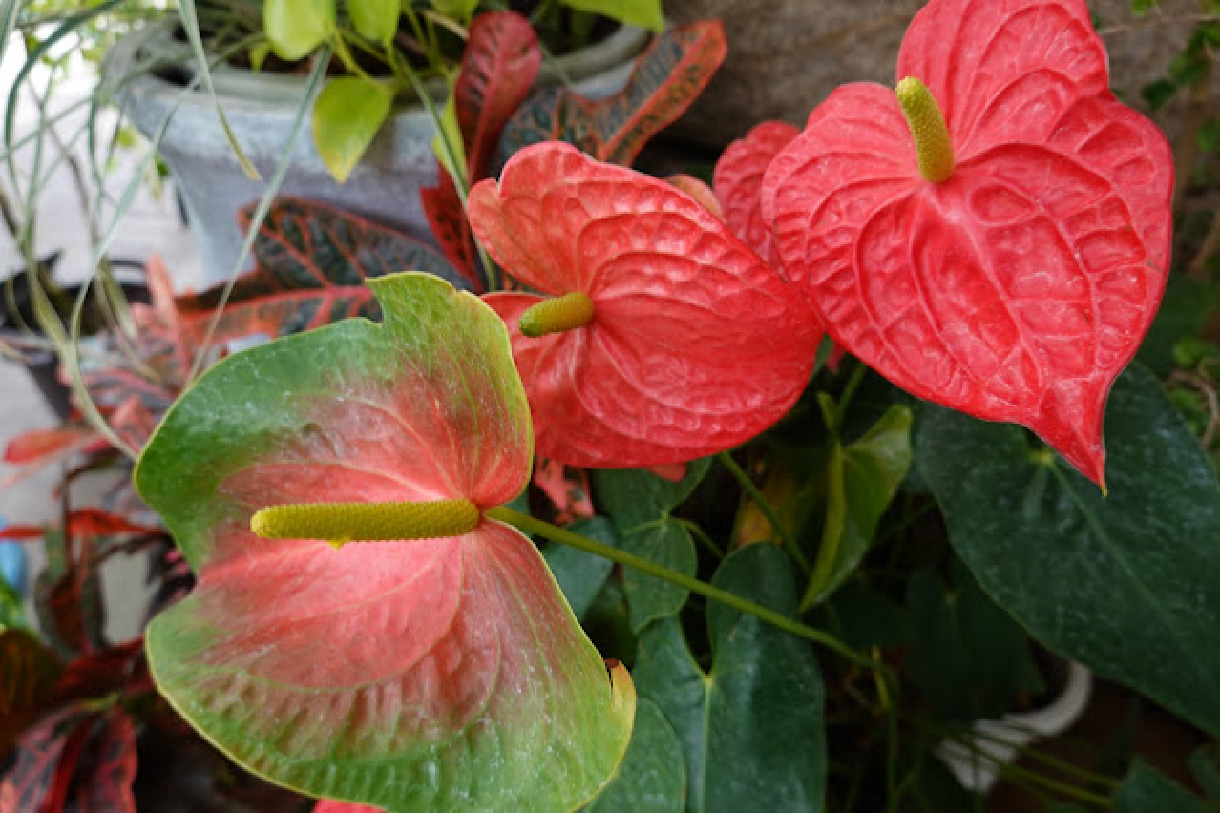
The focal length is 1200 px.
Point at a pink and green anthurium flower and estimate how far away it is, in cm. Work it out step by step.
Position in the image: (357, 605)
Opposite edges: (277, 342), (480, 808)
Apparent size = sqrt((480 - 277)^2 + (808 - 342)^2) = 508 px
Real size: about 12.9 cm
Distance = focal length * real size / apparent size = 1200 * 12.9 / 508 = 30.5 cm
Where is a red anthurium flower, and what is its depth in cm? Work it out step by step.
Position in the image: (636, 313)
Opposite edges: (480, 184), (758, 432)
Apparent size = sqrt((758 - 480)^2 + (432 - 184)^2) = 373 px
Real size: about 10.1 cm
Distance = focal length * real size / apparent size = 1200 * 10.1 / 373 = 32.5 cm
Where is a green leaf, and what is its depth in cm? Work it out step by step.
Position in the image: (858, 499)
Opposite edges: (802, 611), (898, 407)
Apparent size = sqrt((898 - 802)^2 + (611 - 407)^2) = 225 px
Real size: about 7.5 cm
Distance = focal length * real size / apparent size = 1200 * 7.5 / 225 = 40.0 cm
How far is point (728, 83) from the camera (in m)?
0.57
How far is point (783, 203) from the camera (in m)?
0.32
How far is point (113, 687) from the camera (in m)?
0.52
